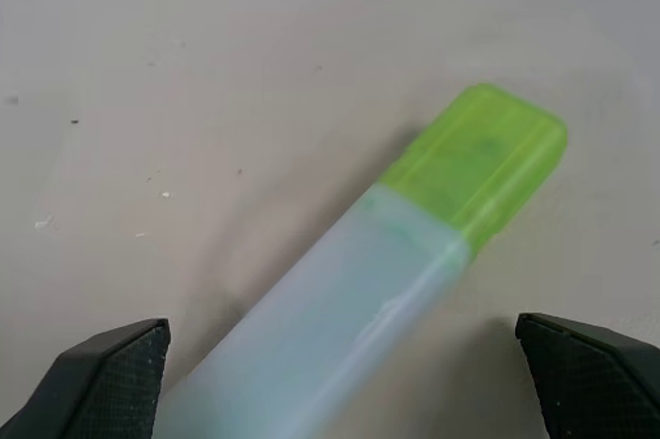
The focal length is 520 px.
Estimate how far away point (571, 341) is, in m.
0.083
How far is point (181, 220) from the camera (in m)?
0.122
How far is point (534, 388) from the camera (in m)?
0.098
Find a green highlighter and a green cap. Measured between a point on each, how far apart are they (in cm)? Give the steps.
Green highlighter: at (236, 420), depth ~ 8.9 cm
Green cap: at (491, 149), depth ~ 10.1 cm
Offset across the image ~ 7.0 cm
Depth offset = 10.1 - 8.9 = 1.2 cm
Distance = sqrt(offset across the image**2 + depth offset**2) = sqrt(7.0**2 + 1.2**2) = 7.1 cm
